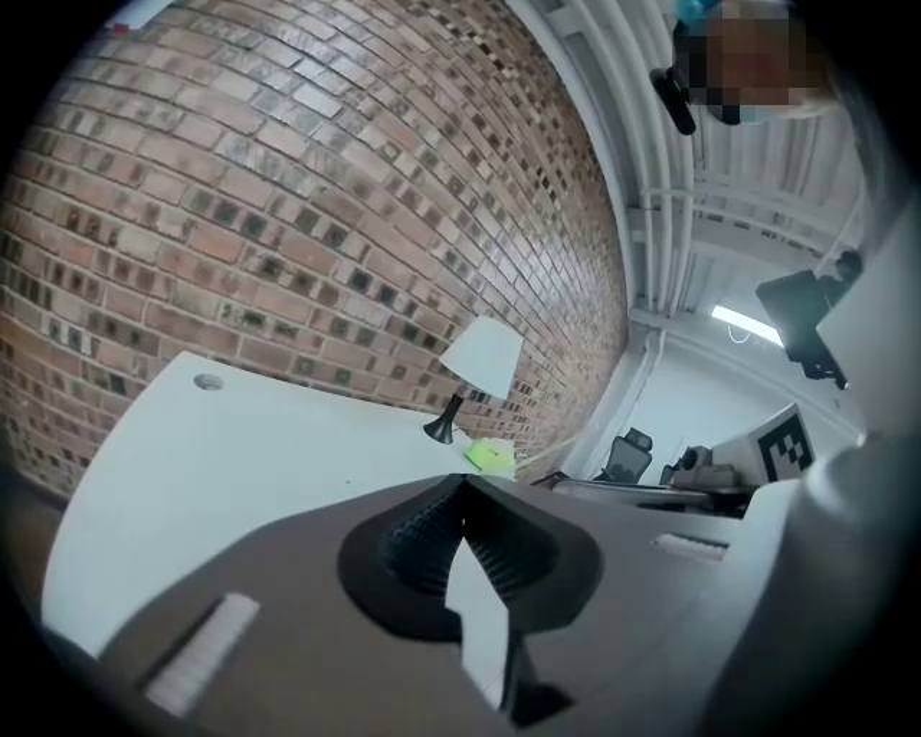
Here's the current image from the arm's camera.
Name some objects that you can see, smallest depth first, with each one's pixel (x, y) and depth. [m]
- table lamp: [484, 357], 0.520 m
- yellow-green sticky note: [481, 454], 0.560 m
- black office chair: [629, 458], 1.805 m

